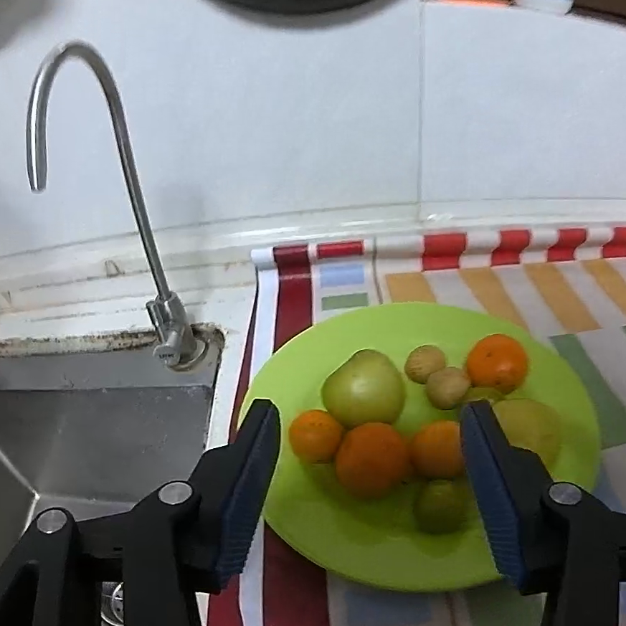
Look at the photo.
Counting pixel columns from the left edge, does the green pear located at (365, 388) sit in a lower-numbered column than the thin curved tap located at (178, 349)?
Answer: No.
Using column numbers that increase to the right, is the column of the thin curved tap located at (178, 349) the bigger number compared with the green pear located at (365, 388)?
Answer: No.
